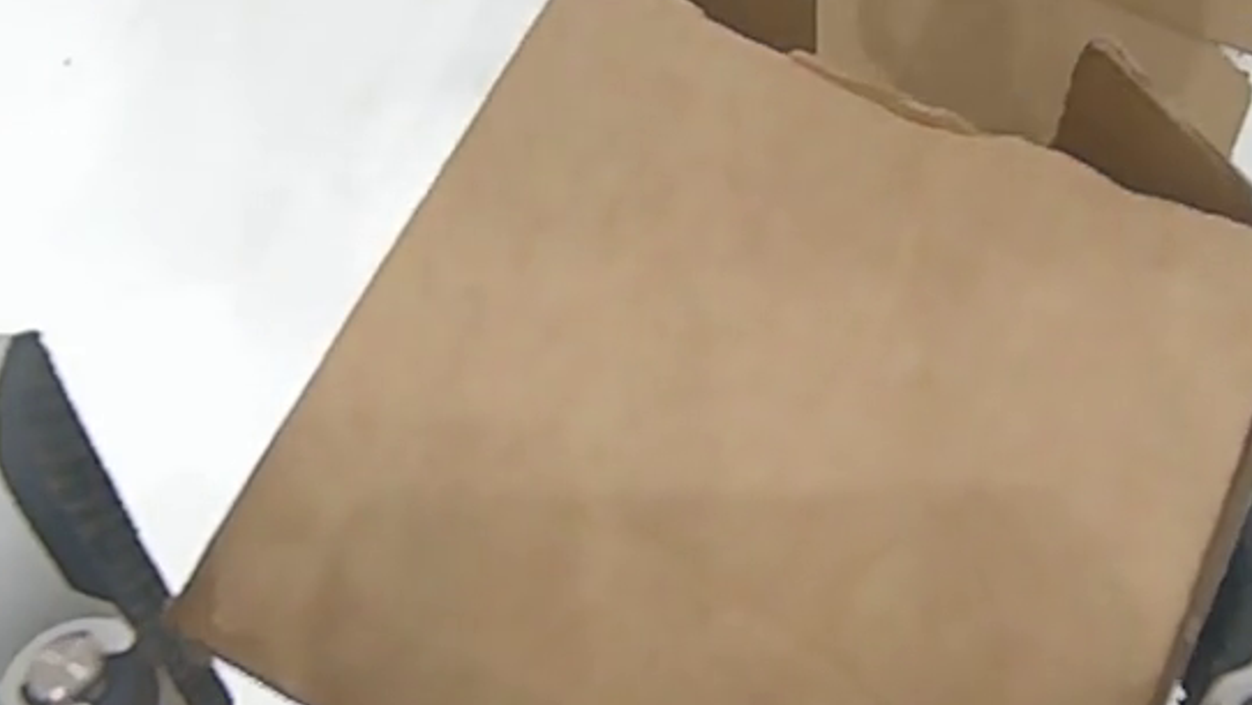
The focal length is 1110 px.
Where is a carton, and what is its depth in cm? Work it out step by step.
Pixel: (756, 433)
Endpoints: (428, 197), (1183, 657)
Size in pixels = √((1183 - 428)² + (657 - 197)²) = 884 px
True size ≈ 8.0 cm
Depth = focal length · true size / size in pixels = 1110 · 8.0 / 884 = 10.0 cm
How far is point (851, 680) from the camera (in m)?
0.089
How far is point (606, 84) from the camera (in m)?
0.112
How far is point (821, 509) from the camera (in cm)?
9.3
